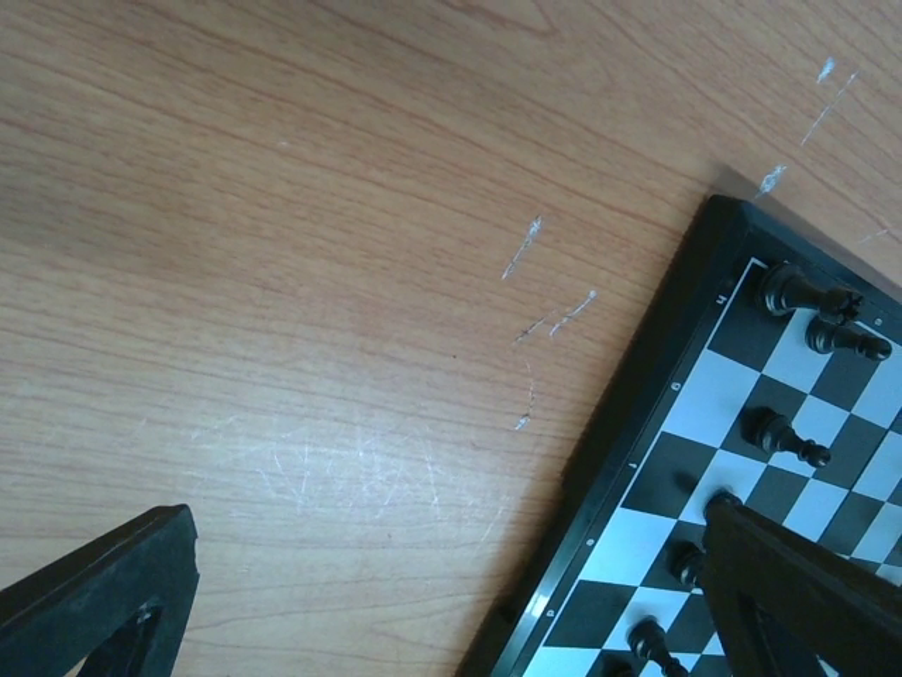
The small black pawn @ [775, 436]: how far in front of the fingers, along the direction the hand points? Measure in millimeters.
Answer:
96 millimeters
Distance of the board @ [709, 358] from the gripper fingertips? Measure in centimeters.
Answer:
13.0 centimeters
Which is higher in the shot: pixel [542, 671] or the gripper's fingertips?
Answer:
the gripper's fingertips
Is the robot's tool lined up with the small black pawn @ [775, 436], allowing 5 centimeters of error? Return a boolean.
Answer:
false
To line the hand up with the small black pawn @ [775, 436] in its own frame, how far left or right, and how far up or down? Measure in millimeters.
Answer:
right 120 millimeters / down 45 millimeters
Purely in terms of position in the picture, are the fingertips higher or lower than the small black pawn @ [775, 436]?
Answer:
lower
